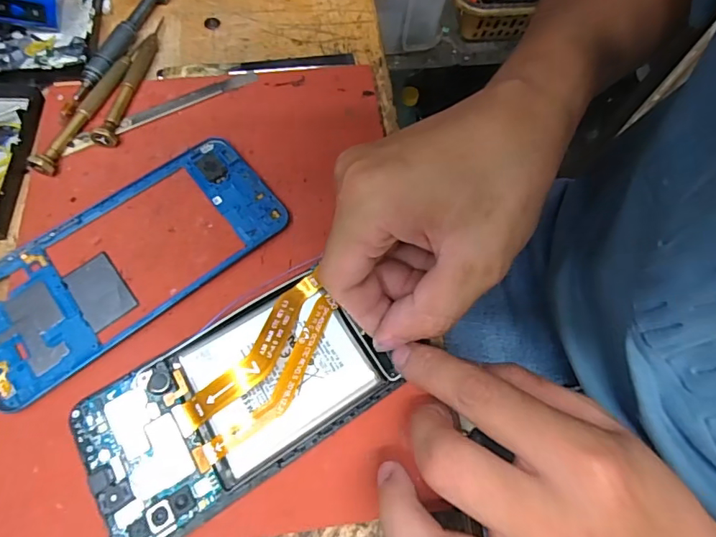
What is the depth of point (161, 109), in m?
0.297
